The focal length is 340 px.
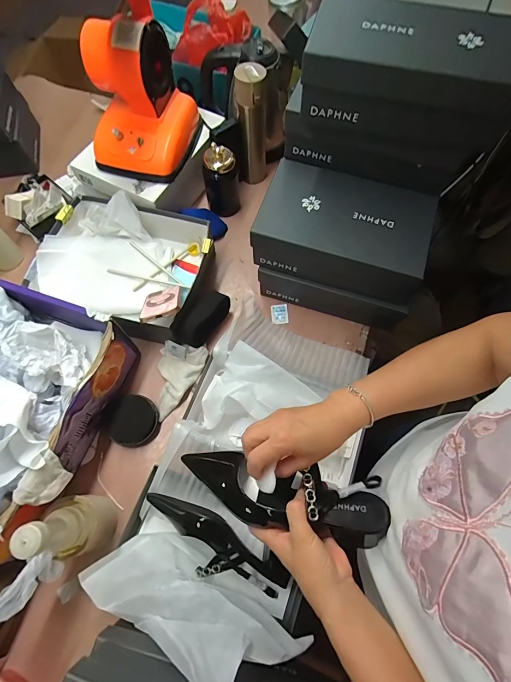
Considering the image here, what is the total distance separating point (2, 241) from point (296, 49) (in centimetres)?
73.3

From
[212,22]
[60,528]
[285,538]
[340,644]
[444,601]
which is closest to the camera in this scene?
[444,601]

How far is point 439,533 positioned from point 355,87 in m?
0.545

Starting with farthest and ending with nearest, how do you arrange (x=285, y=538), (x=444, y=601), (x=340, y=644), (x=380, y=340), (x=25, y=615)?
(x=380, y=340)
(x=25, y=615)
(x=285, y=538)
(x=340, y=644)
(x=444, y=601)

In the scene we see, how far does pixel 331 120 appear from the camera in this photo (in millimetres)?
536

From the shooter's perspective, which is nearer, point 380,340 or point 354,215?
point 354,215

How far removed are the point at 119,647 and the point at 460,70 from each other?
0.974 m

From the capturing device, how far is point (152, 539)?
21.88 inches

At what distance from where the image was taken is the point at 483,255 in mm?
854

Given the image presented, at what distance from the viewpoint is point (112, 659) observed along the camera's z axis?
16.16 inches

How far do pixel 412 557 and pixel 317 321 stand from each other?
1.650 feet

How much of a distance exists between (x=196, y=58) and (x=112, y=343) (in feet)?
2.338

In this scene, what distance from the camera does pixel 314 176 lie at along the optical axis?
61.9 centimetres

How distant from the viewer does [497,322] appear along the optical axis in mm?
377

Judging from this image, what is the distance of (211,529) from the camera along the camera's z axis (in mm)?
526

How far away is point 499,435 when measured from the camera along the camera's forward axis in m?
0.251

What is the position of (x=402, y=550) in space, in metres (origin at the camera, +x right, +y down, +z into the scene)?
(0.141, 0.201, 0.314)

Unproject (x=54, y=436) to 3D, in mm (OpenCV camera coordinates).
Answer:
(-299, 143, 517)

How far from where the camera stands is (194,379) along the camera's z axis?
26.99 inches

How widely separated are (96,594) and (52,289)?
535 mm

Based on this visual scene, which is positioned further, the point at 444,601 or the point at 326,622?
the point at 326,622

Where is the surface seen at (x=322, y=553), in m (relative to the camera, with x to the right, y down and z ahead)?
(0.070, 0.223, 0.348)

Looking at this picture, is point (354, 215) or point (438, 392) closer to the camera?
point (438, 392)
